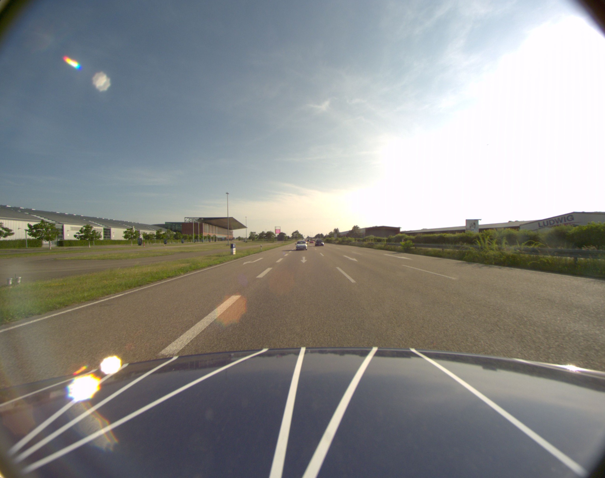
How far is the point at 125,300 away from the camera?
6458 mm

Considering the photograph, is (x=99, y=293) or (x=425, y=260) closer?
(x=99, y=293)

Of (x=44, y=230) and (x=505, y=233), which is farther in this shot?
(x=44, y=230)

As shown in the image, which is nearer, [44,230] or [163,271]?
[163,271]

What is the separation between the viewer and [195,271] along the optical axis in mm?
11805

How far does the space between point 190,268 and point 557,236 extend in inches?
1500

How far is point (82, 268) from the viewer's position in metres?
19.3

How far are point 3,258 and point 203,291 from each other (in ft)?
124

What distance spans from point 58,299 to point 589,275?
11755 millimetres

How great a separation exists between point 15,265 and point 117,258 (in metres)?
7.77

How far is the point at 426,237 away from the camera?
5564cm

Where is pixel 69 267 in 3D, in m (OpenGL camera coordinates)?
(-22.17, -2.46, -20.10)

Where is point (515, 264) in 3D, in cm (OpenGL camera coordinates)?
(973, -107, -978)

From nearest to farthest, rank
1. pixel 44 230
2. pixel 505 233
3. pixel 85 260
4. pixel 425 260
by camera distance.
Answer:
pixel 425 260 → pixel 85 260 → pixel 505 233 → pixel 44 230

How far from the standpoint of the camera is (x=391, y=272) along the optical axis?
9858 millimetres

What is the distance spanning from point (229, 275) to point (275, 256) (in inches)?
435

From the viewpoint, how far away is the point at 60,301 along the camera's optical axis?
657cm

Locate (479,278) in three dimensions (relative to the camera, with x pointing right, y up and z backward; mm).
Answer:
(6589, -1373, -7977)

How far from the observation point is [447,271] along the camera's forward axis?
9.57m

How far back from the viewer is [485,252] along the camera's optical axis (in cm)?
1203

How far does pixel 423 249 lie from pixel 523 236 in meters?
22.0

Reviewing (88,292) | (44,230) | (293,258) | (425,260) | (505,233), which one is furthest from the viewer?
(44,230)

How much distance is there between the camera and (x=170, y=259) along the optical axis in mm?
28491
